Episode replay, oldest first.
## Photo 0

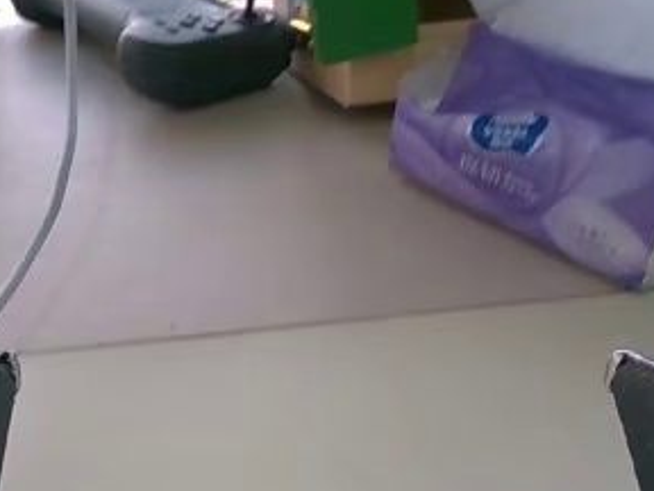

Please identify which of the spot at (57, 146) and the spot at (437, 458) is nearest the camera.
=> The spot at (437, 458).
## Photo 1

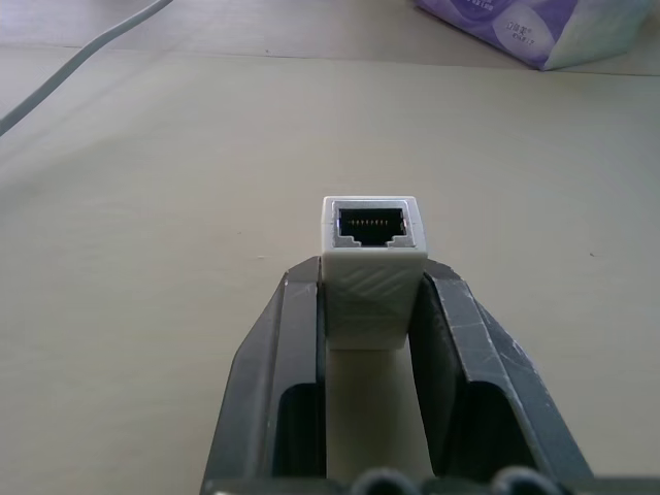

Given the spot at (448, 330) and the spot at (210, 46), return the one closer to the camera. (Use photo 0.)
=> The spot at (448, 330).
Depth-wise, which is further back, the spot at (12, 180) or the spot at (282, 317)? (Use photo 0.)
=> The spot at (12, 180).
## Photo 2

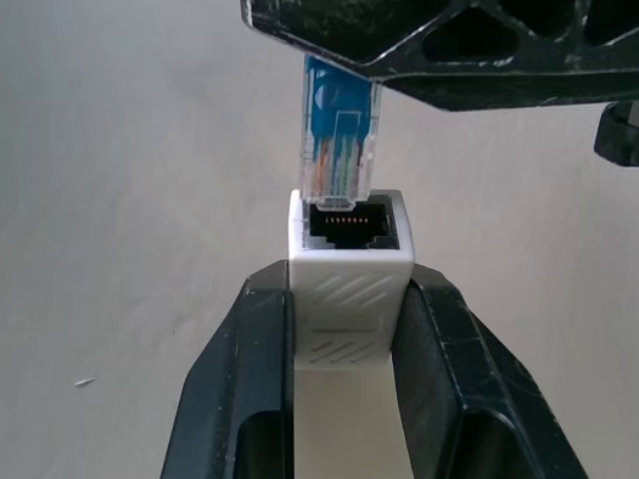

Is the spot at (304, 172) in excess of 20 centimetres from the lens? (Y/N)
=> N.
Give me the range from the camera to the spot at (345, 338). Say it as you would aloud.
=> Nine centimetres.
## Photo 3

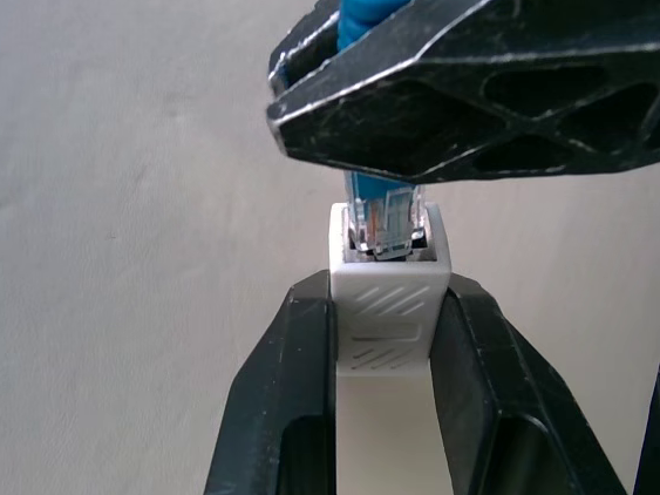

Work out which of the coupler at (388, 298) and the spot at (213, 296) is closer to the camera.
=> The coupler at (388, 298).
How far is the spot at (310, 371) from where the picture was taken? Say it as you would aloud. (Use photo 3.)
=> Six centimetres.
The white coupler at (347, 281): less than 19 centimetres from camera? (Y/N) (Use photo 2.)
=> Y.
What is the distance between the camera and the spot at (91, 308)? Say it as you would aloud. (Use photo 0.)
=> Twenty-nine centimetres.
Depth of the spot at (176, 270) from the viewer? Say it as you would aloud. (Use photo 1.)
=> Eleven centimetres.
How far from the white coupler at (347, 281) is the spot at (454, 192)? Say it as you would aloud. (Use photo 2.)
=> Six centimetres.
